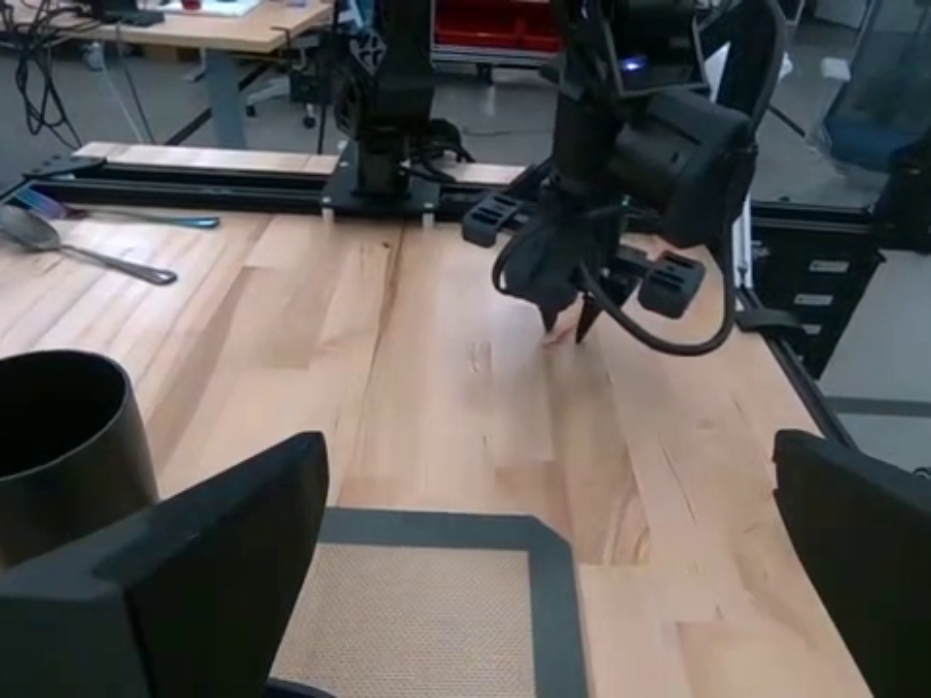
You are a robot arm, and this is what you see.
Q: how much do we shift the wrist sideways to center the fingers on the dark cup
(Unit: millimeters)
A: 225 mm left
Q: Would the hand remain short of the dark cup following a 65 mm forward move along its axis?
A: Yes
